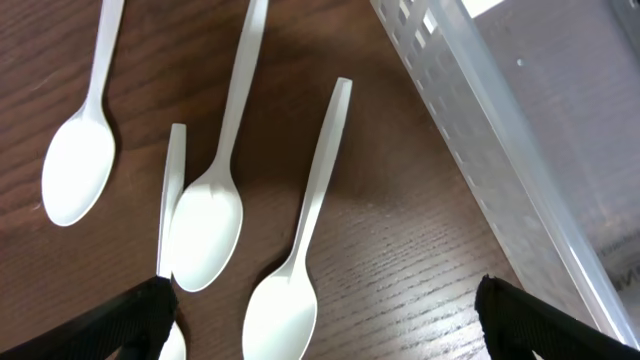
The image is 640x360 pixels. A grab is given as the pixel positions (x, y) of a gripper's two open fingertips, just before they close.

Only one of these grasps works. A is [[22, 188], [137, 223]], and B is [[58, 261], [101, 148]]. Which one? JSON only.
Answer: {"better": "A", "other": "finger_hits_object"}

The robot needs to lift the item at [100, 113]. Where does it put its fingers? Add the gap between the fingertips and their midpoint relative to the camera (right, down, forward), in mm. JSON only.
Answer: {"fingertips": [[42, 140], [138, 165]], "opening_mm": 58, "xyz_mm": [-130, -15, 180]}

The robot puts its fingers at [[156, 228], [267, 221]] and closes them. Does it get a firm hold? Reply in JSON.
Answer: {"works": true}

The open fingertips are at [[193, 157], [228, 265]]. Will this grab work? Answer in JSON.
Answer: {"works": false, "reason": "finger_hits_object"}

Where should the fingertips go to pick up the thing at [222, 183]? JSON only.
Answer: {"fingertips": [[159, 202], [264, 203]]}

